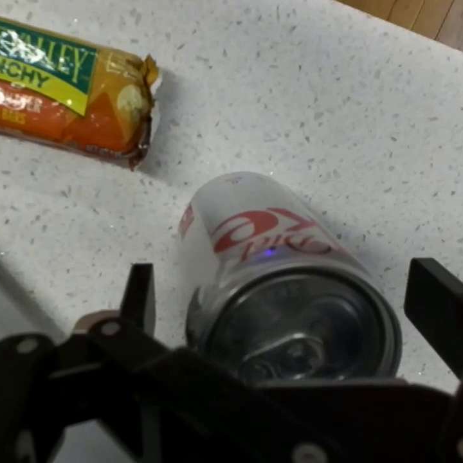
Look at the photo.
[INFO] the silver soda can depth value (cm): 11.4
